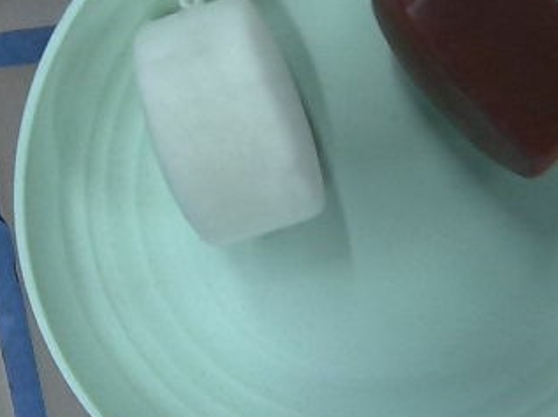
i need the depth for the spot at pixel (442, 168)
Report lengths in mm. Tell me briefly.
239 millimetres from the camera.
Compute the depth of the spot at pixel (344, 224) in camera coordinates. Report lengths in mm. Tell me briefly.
Close to 245 millimetres.
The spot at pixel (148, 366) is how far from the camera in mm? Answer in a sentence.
I'd say 249 millimetres.
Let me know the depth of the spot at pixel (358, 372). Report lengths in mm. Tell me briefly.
256 millimetres, roughly.
